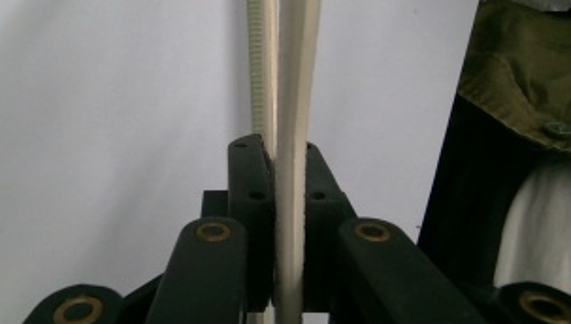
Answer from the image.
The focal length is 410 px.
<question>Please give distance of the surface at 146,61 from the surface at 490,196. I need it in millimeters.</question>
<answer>203</answer>
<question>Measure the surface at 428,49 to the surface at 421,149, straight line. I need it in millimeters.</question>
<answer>54</answer>
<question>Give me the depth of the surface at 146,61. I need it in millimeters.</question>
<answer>156</answer>
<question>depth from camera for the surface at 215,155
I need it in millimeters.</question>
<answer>156</answer>
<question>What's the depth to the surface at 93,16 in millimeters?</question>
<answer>152</answer>
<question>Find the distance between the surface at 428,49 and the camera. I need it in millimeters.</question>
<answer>213</answer>
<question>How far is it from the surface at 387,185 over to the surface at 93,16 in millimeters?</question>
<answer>139</answer>
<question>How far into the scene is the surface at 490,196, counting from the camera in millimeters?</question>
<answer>247</answer>
